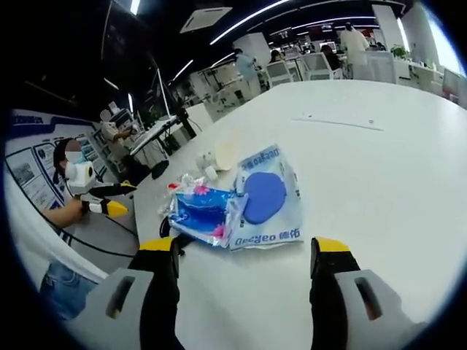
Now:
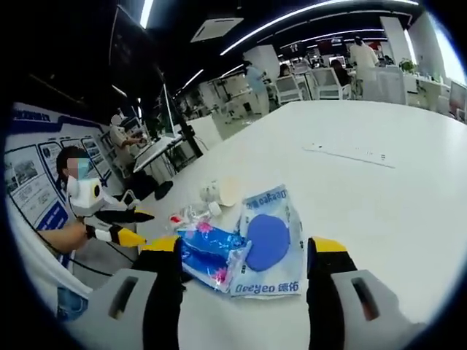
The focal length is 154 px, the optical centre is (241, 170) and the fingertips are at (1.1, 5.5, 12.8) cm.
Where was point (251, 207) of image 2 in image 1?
[246, 168]
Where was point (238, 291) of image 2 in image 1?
[238, 244]
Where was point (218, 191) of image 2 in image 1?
[214, 156]
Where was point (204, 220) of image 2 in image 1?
[201, 184]
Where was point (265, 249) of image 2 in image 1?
[263, 202]
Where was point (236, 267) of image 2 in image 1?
[234, 219]
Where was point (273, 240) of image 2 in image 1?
[269, 193]
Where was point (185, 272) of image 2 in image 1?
[184, 234]
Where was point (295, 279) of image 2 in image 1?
[296, 226]
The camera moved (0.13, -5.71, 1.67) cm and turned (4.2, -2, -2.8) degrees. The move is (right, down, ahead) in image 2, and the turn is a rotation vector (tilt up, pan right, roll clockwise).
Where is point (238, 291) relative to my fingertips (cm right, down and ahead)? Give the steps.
Match in image 1: (238, 244)
Lens distortion: too large to triangulate
Depth ≈ 16.7 cm
Right of the camera ≈ -0.4 cm
Down from the camera ≈ 17.1 cm
From the fingertips = (right, down, depth) - fingertips = (-0.4, 17.1, 16.7) - (1.1, 5.5, 12.8) = (-1.5, 11.6, 3.9) cm
Would the fingertips close on that exact spot? no
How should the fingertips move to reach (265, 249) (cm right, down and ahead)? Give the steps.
Match in image 1: (263, 202)
Lens distortion: too large to triangulate
Depth ≈ 22.3 cm
Right of the camera ≈ 4.0 cm
Down from the camera ≈ 12.9 cm
From the fingertips = (right, down, depth) - fingertips = (4.0, 12.9, 22.3) - (1.1, 5.5, 12.8) = (2.9, 7.4, 9.5) cm
Would the fingertips close on that exact spot? no
